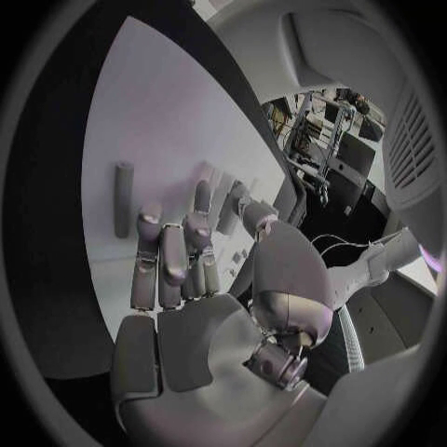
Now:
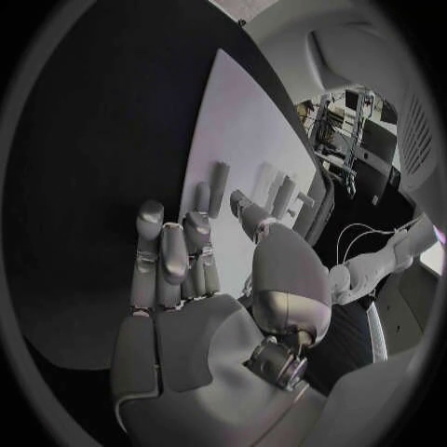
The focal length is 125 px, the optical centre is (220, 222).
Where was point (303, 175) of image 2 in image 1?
[269, 182]
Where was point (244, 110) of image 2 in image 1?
[167, 90]
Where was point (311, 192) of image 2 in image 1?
[279, 199]
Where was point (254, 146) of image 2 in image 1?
[186, 140]
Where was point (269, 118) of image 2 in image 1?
[212, 104]
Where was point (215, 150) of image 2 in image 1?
[121, 148]
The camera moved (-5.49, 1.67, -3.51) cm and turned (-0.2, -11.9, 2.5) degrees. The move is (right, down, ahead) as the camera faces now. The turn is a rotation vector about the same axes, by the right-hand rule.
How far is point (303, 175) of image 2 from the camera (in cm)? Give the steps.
In image 1: (269, 182)
Lens distortion: too large to triangulate
Depth by eye ~ 26.4 cm
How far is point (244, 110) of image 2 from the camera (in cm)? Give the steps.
In image 1: (167, 90)
Lens distortion: too large to triangulate
Depth by eye ~ 11.2 cm
